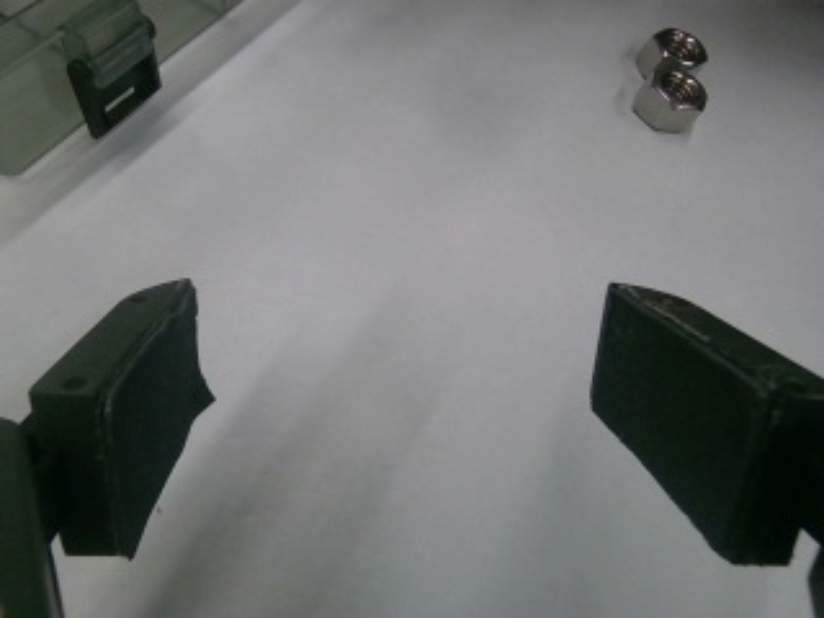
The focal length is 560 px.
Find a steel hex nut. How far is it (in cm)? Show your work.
Position in the image: (670, 96)
Opposite edges: (651, 124), (691, 77)
Apparent span = sqrt((691 - 651)**2 + (124 - 77)**2) = 62 px
Physical span ~ 2.2 cm
Distance = focal length * physical span / apparent span = 560 * 2.2 / 62 = 19.9 cm
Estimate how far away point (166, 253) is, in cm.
15.1
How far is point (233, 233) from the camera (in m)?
0.158
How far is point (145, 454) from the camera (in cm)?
7.6
